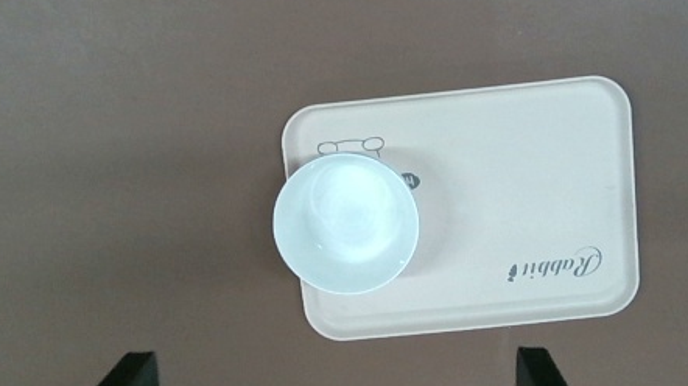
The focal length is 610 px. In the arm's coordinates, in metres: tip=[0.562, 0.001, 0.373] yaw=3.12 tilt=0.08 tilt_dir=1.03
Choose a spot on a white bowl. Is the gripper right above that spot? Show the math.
White bowl: pixel (344, 212)
Spot straight below the gripper: (383, 136)
Offset right in the image ≈ -0.035 m
Offset up in the image ≈ -0.065 m
Image right, in the arm's axes = (cos(yaw), sin(yaw)) = (cos(3.12), sin(3.12)) = (-1.000, 0.022)
Image up, in the arm's axes = (-sin(yaw), cos(yaw)) = (-0.022, -1.000)
Move = offset right · image right + offset up · image up = -0.035 · (-1.000, 0.022) + (-0.065) · (-0.022, -1.000) = (0.036, 0.064) m
Target = tip + move = (0.562, 0.001) + (0.036, 0.064) = (0.598, 0.065) m
Distance to move = √(0.036² + 0.064²) = 0.073 m
Lined up (within 0.02 m)? 0.073 ≥ 0.02, so no
